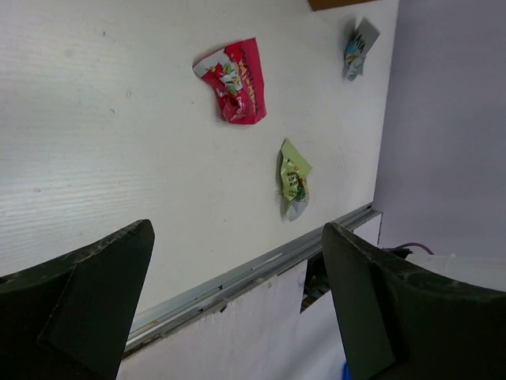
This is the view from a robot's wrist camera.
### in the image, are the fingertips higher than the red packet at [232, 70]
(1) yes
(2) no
2

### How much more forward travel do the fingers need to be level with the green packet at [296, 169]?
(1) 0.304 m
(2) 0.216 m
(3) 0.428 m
2

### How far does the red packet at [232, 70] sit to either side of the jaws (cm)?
Left 1.0 cm.

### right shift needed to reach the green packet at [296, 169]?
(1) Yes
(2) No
1

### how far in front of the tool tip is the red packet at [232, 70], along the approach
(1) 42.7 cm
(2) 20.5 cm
2

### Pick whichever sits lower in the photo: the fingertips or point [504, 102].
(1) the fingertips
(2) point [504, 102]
1

